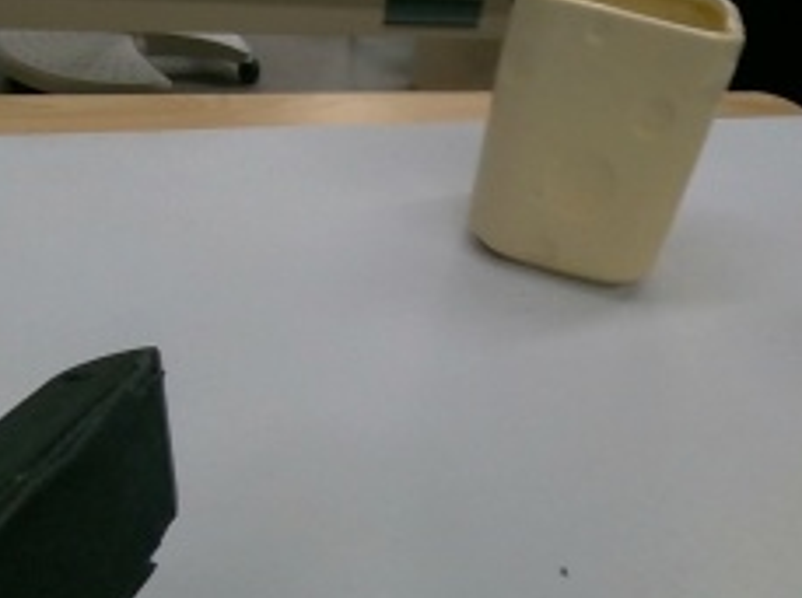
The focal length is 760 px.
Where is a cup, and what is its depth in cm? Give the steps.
Position in the image: (621, 54)
Opposite edges: (493, 94), (700, 148)
Apparent span = sqrt((700 - 493)^2 + (148 - 94)^2) = 214 px
Actual span: about 7.9 cm
Depth = focal length * actual span / apparent span = 760 * 7.9 / 214 = 28.1 cm
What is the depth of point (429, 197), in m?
0.363
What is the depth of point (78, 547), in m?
0.070
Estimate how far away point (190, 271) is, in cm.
28.6
